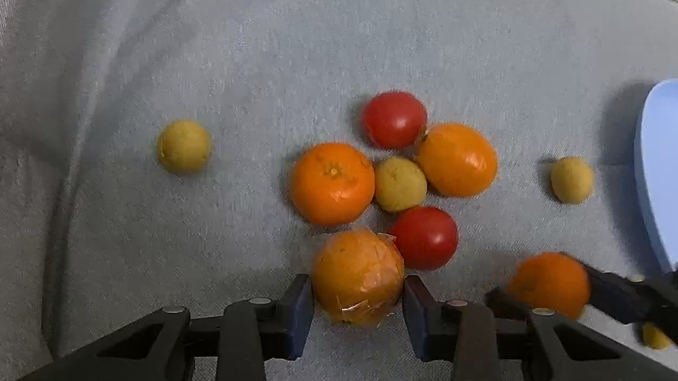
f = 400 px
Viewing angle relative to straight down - 18 degrees
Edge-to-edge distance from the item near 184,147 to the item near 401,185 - 8 centimeters
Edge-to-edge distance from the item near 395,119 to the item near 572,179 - 8 centimeters
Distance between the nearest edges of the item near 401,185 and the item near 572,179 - 8 centimeters
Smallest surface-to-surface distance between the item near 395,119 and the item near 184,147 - 8 centimeters
